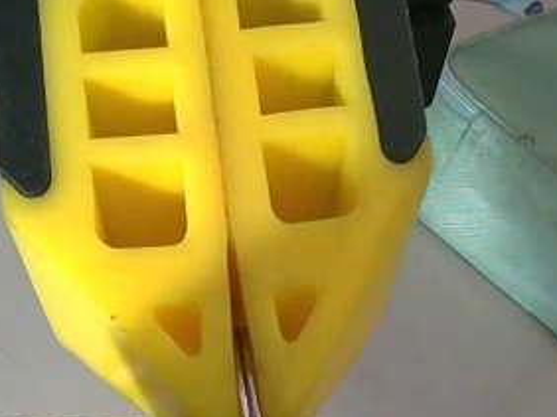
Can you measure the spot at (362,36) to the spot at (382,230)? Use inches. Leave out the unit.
0.9

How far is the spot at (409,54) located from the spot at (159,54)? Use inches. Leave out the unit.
1.2

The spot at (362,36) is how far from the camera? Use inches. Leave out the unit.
3.7

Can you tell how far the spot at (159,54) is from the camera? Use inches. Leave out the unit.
3.6

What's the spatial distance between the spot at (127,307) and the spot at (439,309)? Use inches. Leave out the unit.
14.8

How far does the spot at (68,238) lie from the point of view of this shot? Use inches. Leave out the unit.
3.3

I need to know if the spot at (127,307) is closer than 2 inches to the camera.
no

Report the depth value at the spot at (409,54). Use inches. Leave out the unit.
3.7

